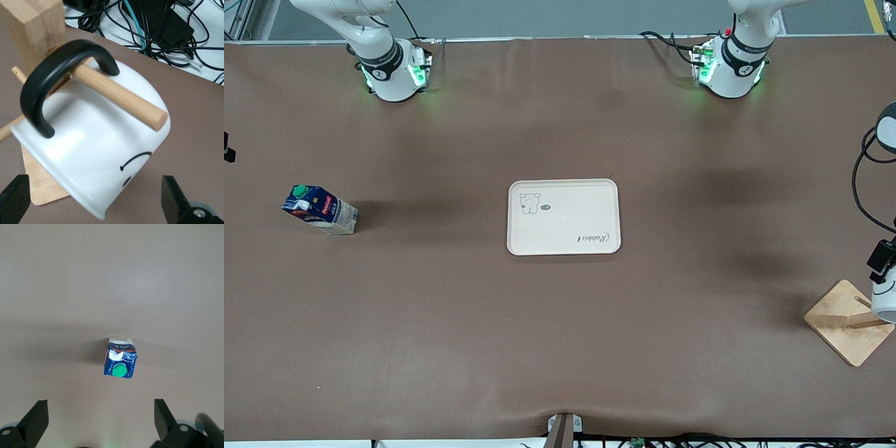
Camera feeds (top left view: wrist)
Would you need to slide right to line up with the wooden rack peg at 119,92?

yes

